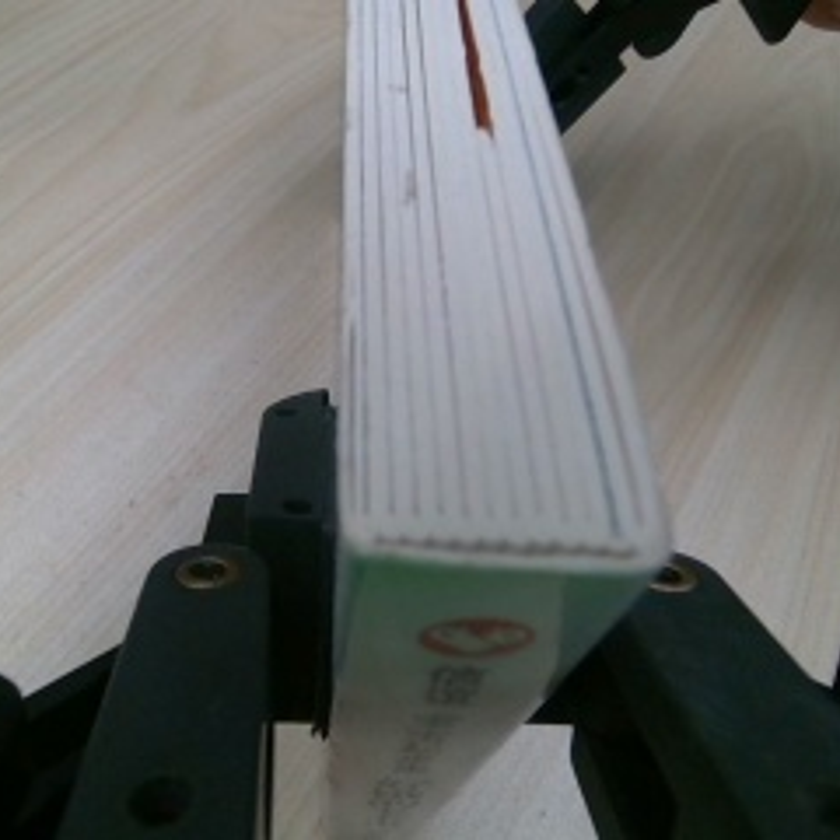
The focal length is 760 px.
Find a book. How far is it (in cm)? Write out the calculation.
Location: (502, 551)
Edge pixels: (341, 417), (642, 424)
Size in pixels = √((642 − 341)² + (424 − 417)²) = 301 px
True size ≈ 2.1 cm
Depth = focal length × true size ÷ size in pixels = 760 × 2.1 ÷ 301 = 5.3 cm
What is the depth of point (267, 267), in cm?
23.0
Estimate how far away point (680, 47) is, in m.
0.320
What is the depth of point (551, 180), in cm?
6.9
